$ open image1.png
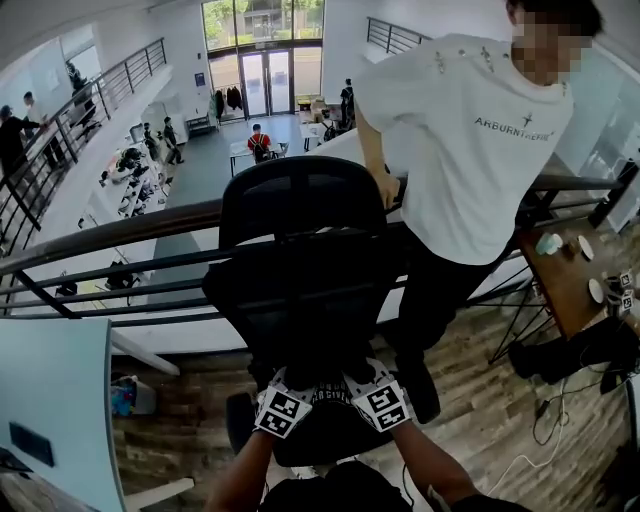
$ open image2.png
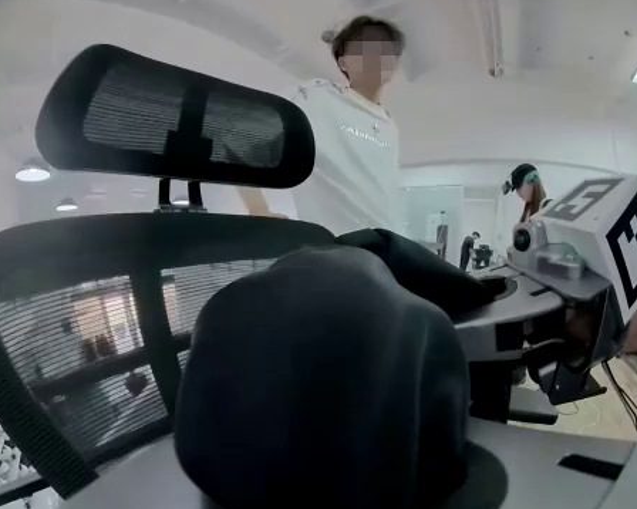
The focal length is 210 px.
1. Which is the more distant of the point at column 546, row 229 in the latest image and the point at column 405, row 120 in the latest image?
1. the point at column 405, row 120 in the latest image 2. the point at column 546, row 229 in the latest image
1
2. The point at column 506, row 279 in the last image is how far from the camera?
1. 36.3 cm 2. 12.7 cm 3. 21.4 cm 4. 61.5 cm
2
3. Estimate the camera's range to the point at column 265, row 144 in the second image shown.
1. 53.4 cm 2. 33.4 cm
2
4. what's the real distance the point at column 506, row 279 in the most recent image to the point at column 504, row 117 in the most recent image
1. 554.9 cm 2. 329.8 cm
2
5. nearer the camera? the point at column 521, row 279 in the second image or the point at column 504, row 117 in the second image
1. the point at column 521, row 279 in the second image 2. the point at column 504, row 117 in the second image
1
